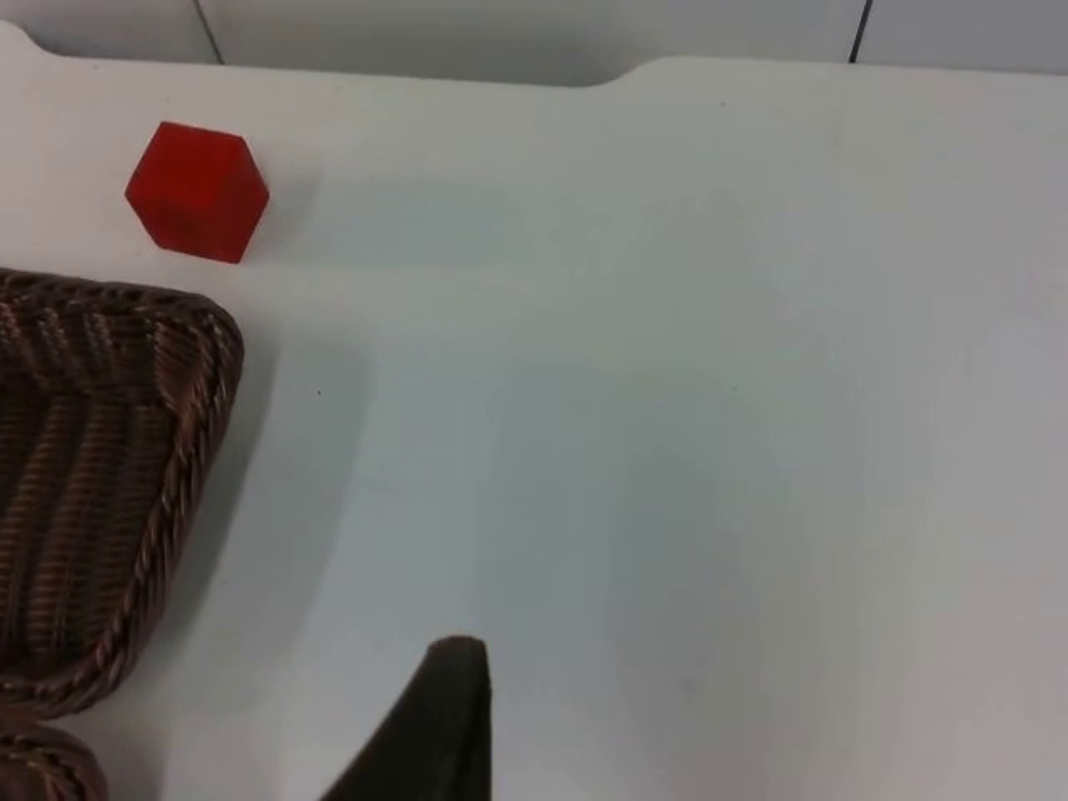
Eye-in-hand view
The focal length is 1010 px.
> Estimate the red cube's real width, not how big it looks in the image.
approximately 2.7 inches
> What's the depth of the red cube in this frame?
approximately 20.6 inches
